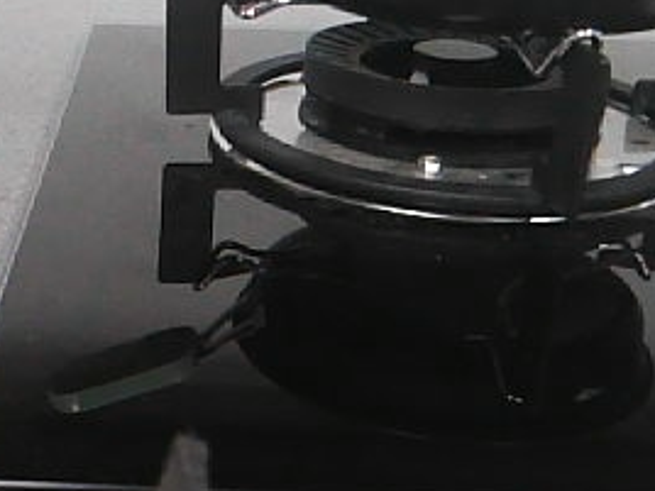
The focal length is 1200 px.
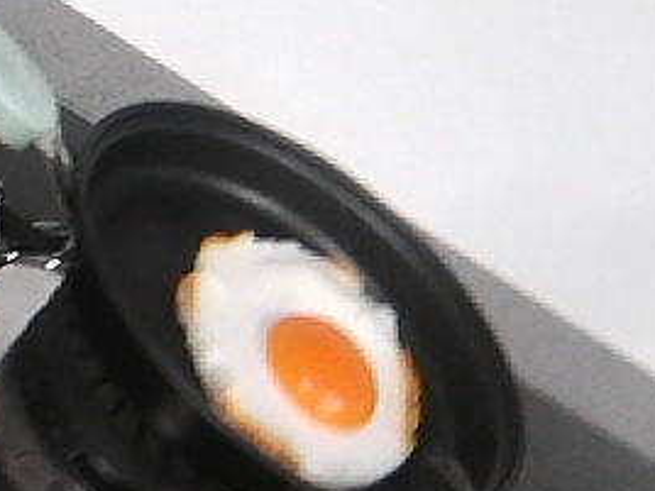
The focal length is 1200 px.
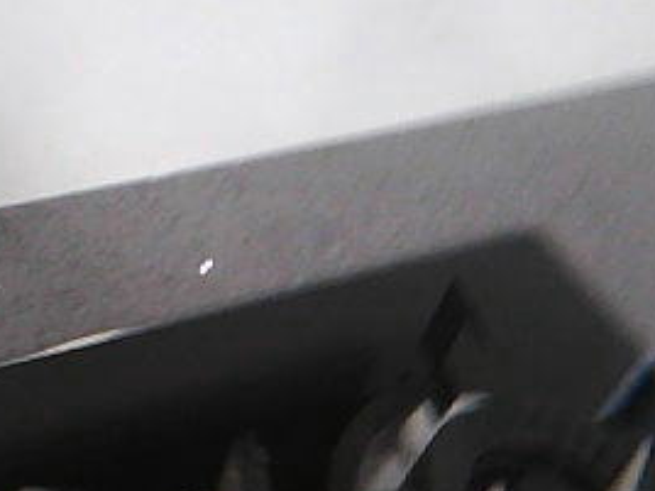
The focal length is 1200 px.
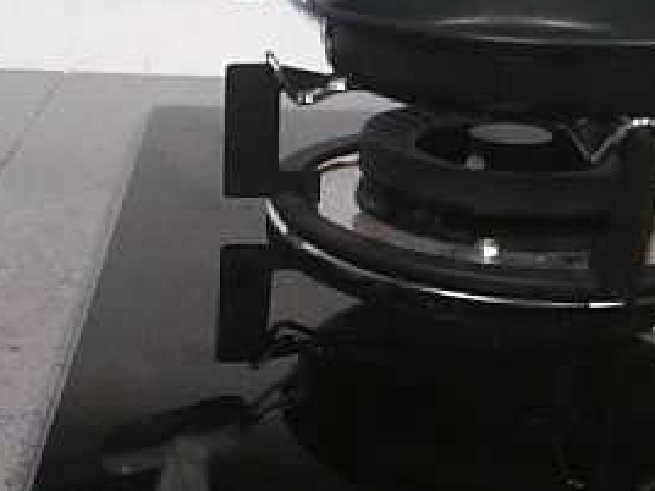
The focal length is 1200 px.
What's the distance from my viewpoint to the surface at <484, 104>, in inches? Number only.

14.9

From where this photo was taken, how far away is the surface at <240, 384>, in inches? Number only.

13.1

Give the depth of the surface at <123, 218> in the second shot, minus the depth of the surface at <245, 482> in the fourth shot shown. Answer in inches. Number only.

3.7

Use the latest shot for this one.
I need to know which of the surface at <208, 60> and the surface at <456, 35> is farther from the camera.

surface at <208, 60>

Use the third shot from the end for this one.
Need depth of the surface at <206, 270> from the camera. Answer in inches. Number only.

14.3

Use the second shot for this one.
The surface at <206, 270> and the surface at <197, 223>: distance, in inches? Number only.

2.0

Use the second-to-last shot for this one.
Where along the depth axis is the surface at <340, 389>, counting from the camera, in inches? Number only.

23.3

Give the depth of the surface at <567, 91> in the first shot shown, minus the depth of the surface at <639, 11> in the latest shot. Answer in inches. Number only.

-5.1

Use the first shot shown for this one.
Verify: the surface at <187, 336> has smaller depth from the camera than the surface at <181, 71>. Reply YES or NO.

YES

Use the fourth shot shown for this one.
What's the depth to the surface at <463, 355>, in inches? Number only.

14.2

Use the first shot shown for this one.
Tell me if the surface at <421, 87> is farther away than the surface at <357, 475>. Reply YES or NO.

YES

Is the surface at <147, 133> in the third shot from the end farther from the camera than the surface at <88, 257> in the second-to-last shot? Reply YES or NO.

NO

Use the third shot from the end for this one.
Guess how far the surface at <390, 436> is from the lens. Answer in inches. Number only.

14.5

